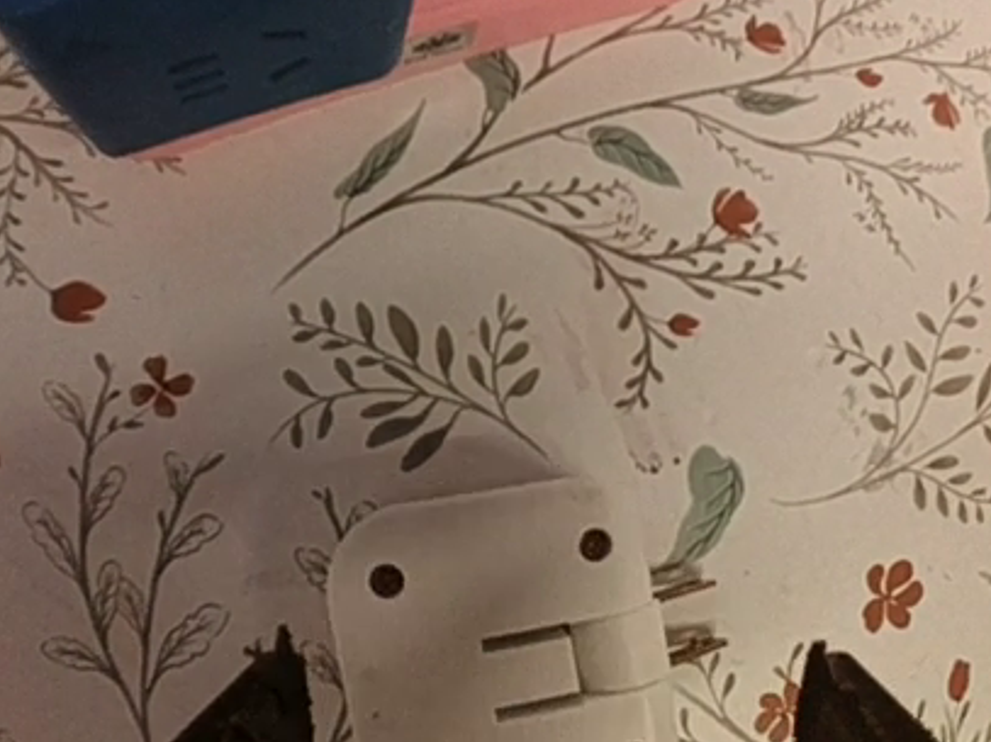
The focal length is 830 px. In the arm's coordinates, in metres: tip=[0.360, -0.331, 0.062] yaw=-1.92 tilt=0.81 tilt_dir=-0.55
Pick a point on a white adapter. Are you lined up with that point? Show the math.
White adapter: pixel (497, 616)
Going straight down, the gripper lands at: (507, 662)
Offset right in the image ≈ -0.002 m
Offset up in the image ≈ 0.008 m
Image right, in the arm's axes = (cos(yaw), sin(yaw)) = (cos(-1.92), sin(-1.92)) = (-0.342, -0.940)
Image up, in the arm's axes = (-sin(yaw), cos(yaw)) = (0.940, -0.342)
Move = offset right × image right + offset up × image up = -0.002 × (-0.342, -0.940) + 0.008 × (0.940, -0.342) = (0.008, -0.001) m
Target = tip + move = (0.360, -0.331) + (0.008, -0.001) = (0.368, -0.332) m
Length of the move = √(0.008² + (-0.001)²) = 0.008 m
Lined up (within 0.02 m)? 0.008 < 0.02, so yes
